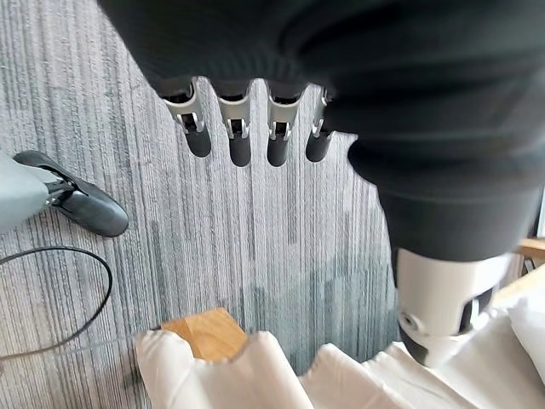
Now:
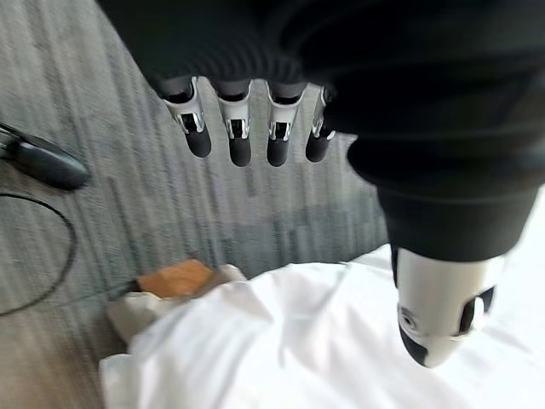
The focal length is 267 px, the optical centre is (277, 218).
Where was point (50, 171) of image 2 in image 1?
[95, 214]
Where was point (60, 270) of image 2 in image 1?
[89, 313]
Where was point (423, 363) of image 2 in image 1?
on the gripper
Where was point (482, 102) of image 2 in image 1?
on the gripper
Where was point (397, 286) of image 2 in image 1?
on the gripper
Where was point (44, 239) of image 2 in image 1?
[79, 279]
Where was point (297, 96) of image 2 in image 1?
on the gripper
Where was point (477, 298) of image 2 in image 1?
on the gripper
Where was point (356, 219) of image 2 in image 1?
hidden
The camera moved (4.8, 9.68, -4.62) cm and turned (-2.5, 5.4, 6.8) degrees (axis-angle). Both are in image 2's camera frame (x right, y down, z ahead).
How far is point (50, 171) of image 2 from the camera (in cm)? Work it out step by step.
In image 1: (95, 214)
Lens distortion: small
Corrected for the turn = (95, 214) rotated by (2.5, -5.4, -6.8) degrees = (56, 226)
Disparity in y = 226 - 171 = 55 px
Pixels from centre = 226 - 218 = 8 px
Depth = (focal length * move down - pixels from centre * move ahead) / disparity = (267 * 9.68 - 8 * (-4.62)) / 55 = (2584.56 - (-36.96)) / 55 = 2621.52 / 55 = 47.7 cm
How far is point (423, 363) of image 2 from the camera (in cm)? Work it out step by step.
In image 1: it moves with the camera, so can't triangulate
Estimated depth: about 10.0 cm
